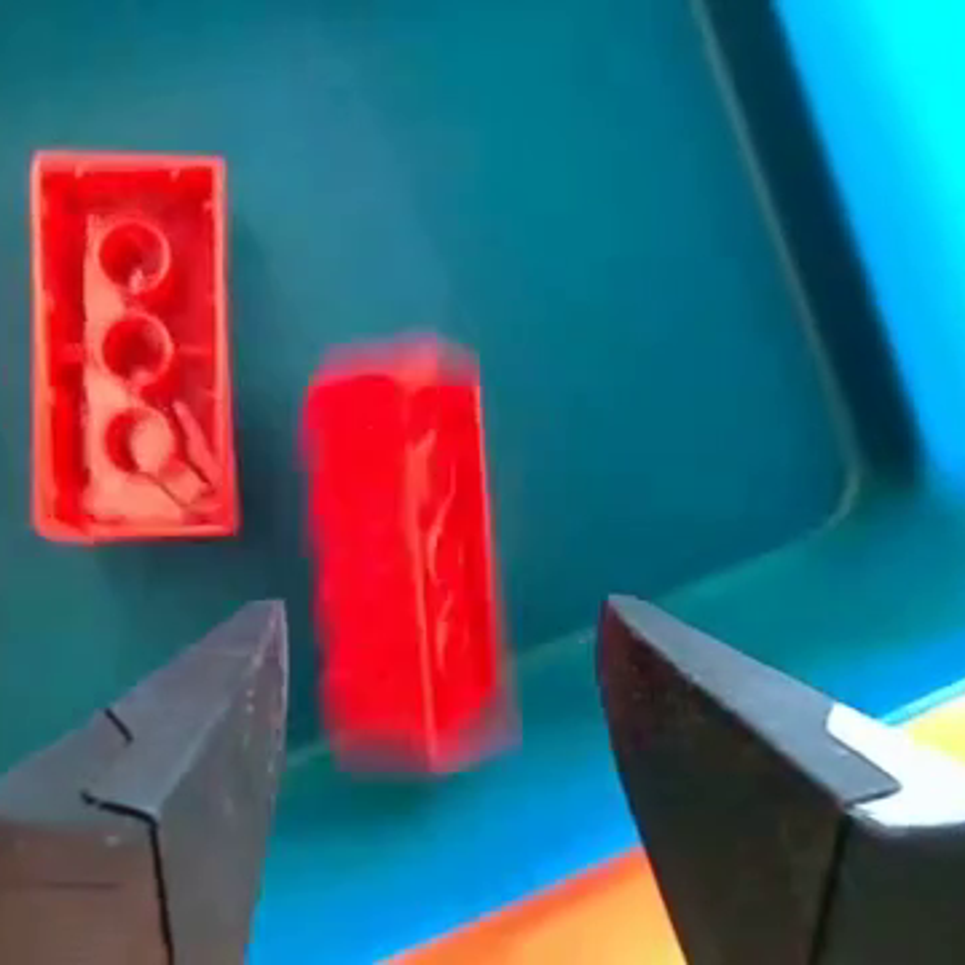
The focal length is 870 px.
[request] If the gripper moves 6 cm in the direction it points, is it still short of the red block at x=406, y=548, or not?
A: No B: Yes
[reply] A
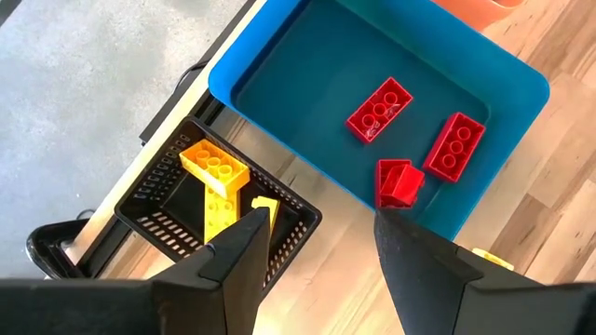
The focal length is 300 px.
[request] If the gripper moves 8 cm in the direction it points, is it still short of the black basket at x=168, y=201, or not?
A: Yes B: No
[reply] A
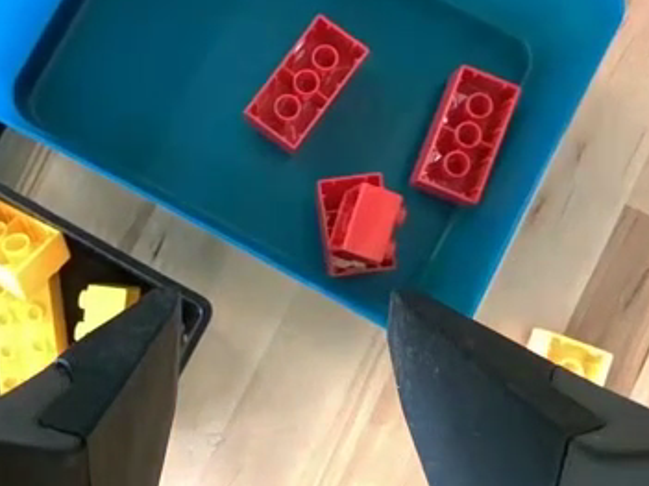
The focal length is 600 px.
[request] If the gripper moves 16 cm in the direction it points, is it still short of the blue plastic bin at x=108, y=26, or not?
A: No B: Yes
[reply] B
